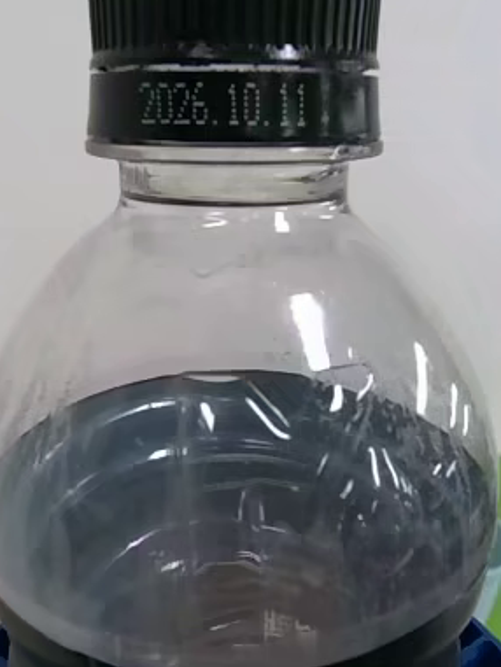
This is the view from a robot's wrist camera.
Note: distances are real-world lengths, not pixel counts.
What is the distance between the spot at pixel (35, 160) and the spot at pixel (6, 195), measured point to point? about 2 cm
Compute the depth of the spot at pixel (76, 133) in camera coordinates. about 32 cm
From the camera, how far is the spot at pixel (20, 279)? about 33 cm
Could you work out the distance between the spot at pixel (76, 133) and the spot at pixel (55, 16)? about 5 cm
